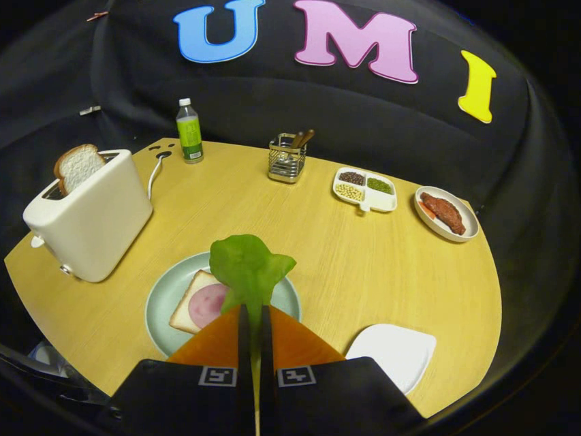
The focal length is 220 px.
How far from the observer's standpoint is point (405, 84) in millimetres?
464

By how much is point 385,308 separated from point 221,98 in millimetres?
781

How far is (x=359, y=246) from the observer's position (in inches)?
15.61

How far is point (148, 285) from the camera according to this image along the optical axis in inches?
10.83

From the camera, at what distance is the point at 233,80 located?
0.562 meters

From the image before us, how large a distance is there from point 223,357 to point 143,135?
1.045 meters

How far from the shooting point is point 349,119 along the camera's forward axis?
593 mm

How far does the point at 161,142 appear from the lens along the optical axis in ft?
2.386

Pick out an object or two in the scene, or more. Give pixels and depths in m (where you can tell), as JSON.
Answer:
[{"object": "round pale green ceramic plate", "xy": [160, 305], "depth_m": 0.239}, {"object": "flat green lettuce leaf", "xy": [249, 272]}]

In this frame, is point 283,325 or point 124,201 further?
point 124,201

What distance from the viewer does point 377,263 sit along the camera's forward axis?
370mm

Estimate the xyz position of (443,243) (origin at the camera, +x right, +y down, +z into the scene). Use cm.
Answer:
(35.4, 6.4, 42.0)

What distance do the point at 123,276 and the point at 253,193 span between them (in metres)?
0.332

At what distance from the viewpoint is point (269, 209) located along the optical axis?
1.486ft

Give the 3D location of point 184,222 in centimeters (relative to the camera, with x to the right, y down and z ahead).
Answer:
(-20.3, 1.0, 39.5)

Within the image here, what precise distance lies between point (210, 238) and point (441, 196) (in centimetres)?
59.7

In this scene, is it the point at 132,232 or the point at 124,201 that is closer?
the point at 124,201

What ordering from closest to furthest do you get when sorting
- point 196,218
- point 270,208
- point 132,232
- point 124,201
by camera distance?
point 124,201 < point 132,232 < point 196,218 < point 270,208
